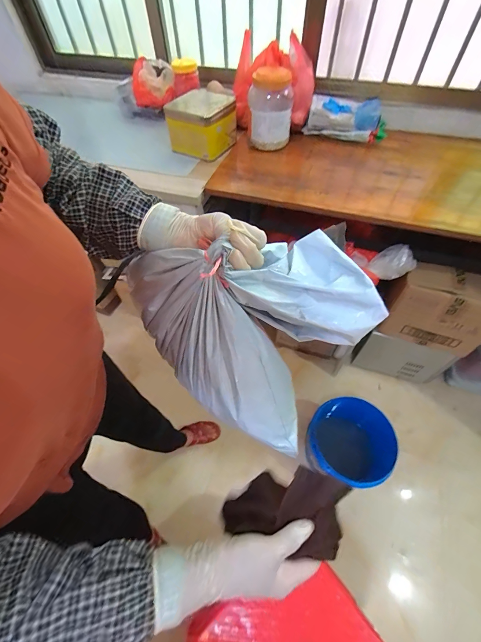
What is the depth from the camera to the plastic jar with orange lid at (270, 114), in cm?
89.8
